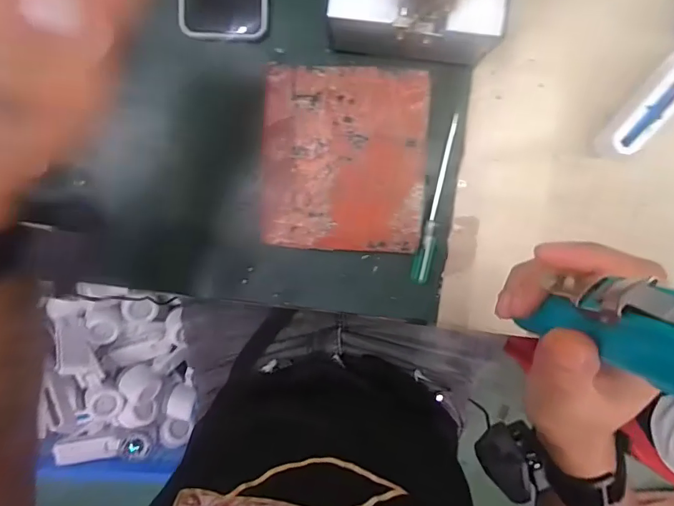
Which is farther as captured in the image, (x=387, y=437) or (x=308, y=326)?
(x=308, y=326)

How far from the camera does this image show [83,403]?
77.6cm

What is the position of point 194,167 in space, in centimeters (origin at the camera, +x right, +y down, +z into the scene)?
(-14.7, -8.8, 47.3)

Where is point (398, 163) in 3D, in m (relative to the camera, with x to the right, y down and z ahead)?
(0.049, -0.072, 0.370)

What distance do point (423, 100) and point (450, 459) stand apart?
370mm

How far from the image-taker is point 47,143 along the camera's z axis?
237 millimetres

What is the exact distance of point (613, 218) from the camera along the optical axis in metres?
0.40

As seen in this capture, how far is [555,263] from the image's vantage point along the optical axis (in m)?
0.23

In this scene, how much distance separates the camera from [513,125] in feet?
1.31

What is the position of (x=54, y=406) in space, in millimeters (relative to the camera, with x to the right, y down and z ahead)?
(-425, 231, 693)

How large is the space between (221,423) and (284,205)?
0.29 meters

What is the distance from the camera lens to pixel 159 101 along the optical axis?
0.42 metres

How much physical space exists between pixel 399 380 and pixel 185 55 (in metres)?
0.41

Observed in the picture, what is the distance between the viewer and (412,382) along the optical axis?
539mm

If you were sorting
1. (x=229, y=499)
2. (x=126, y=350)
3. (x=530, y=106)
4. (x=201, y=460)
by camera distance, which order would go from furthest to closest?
(x=126, y=350)
(x=201, y=460)
(x=530, y=106)
(x=229, y=499)

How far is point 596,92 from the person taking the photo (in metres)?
0.40

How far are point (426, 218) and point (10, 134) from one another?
29.9cm

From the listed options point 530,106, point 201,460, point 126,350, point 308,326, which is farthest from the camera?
point 126,350

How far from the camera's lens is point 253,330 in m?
0.58

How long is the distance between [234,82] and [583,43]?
0.33m

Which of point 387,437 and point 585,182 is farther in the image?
point 387,437

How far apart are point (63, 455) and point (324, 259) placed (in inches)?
26.82

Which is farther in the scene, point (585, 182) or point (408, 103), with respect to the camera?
point (585, 182)
